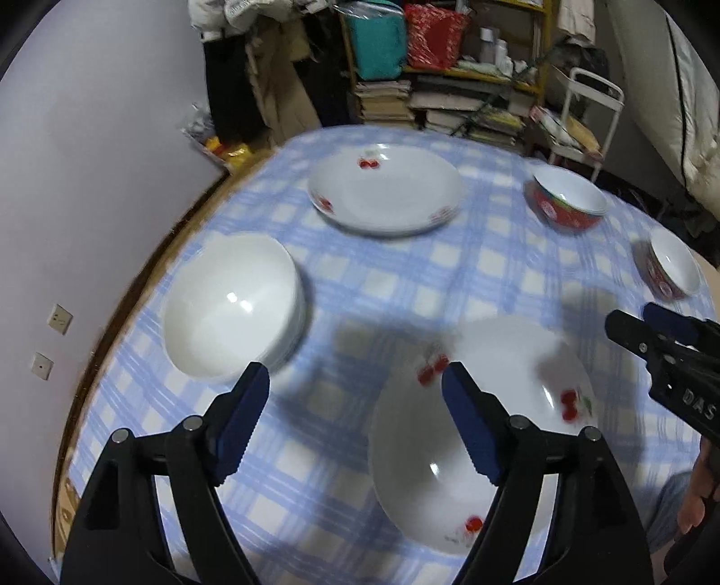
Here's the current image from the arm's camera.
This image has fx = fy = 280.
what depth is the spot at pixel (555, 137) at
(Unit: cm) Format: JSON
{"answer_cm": 58.7}

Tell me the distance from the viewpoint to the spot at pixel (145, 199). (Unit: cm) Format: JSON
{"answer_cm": 78.2}

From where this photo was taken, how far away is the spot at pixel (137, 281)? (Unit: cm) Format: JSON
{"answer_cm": 85.4}

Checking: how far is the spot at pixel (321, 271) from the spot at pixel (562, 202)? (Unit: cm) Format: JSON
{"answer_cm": 27.6}

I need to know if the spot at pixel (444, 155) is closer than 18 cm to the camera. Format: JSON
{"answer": false}

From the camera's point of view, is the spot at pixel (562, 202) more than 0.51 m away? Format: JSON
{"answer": false}

